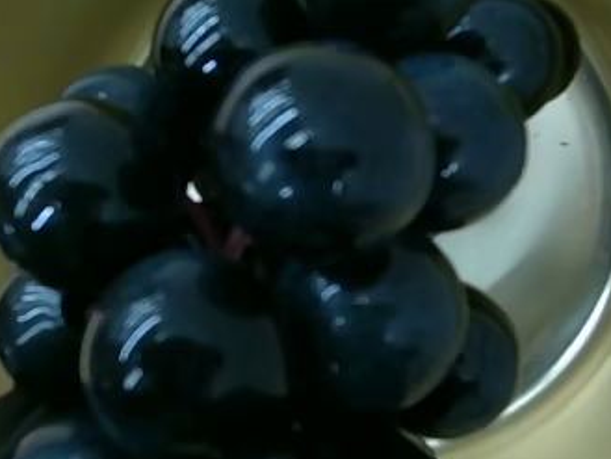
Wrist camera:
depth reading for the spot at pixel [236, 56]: 9.1 cm
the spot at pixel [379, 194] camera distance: 7.4 cm
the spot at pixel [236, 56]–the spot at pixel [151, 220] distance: 2.4 cm
